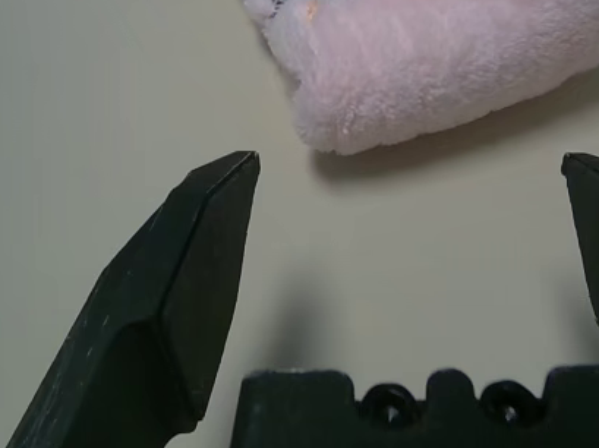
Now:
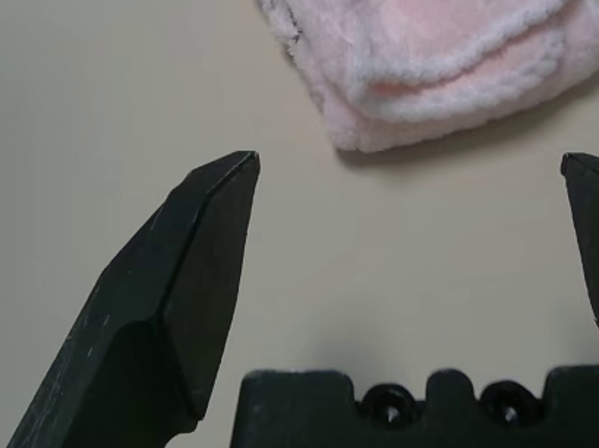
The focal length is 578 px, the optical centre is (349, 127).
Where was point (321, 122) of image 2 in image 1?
[295, 120]
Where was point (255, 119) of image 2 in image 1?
[218, 112]
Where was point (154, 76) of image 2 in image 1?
[104, 55]
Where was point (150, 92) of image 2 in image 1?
[97, 74]
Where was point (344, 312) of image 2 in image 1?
hidden
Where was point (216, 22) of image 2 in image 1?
out of view
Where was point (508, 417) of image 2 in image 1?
on the gripper
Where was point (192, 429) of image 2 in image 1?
on the gripper
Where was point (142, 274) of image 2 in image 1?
on the gripper
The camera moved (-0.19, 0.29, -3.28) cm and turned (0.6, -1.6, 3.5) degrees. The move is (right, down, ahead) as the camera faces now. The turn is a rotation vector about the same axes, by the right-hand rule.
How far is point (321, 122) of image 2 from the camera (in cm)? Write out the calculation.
Match in image 1: (295, 120)
Lens distortion: small
Corrected for the turn = (295, 120) rotated by (-0.6, 1.6, -3.5) degrees = (311, 129)
Disparity in x = 311 - 321 = -10 px
Pixels from centre = 311 - 349 = -38 px
Depth = (focal length * move right - pixels from centre * move ahead) / disparity = (578 * (-0.19) - (-38) * (-3.28)) / (-10) = (-109.82 - 124.64) / (-10) = -234.46 / (-10) = 23.4 cm
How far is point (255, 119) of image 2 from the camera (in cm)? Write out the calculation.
Match in image 1: (218, 112)
Lens distortion: small
Corrected for the turn = (218, 112) rotated by (-0.6, 1.6, -3.5) degrees = (234, 126)
Disparity in x = 234 - 255 = -21 px
Pixels from centre = 234 - 349 = -115 px
Depth = (focal length * move right - pixels from centre * move ahead) / disparity = (578 * (-0.19) - (-115) * (-3.28)) / (-21) = (-109.82 - 377.2) / (-21) = -487.02 / (-21) = 23.2 cm
